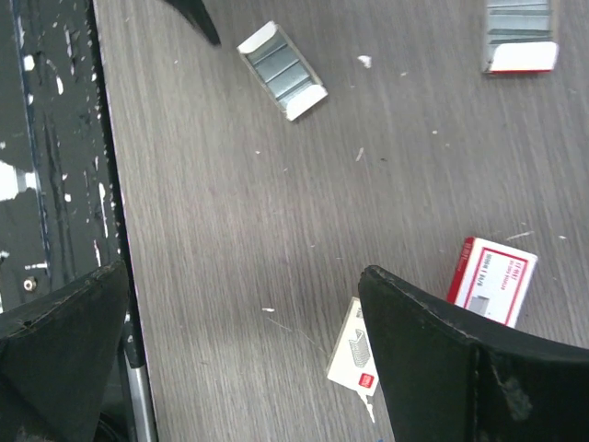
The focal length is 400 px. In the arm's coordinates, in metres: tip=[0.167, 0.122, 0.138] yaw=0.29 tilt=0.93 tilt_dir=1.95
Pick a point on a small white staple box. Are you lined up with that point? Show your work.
Small white staple box: at (494, 269)
Going straight down, the gripper lands at: (268, 261)
Error right in the image ~ 0.139 m
Error up in the image ~ -0.004 m
Image right, in the arm's axes = (cos(yaw), sin(yaw)) = (cos(0.29), sin(0.29)) = (0.958, 0.286)
Image up, in the arm's axes = (-sin(yaw), cos(yaw)) = (-0.286, 0.958)
Move = error right * image right + error up * image up = 0.139 * (0.958, 0.286) + (-0.004) * (-0.286, 0.958) = (0.134, 0.036) m
New position = tip + move = (0.167, 0.122) + (0.134, 0.036) = (0.301, 0.158) m
Length of the move = sqrt(0.134**2 + 0.036**2) = 0.139 m
Lined up (within 0.02 m)? 0.139 >= 0.02, so no
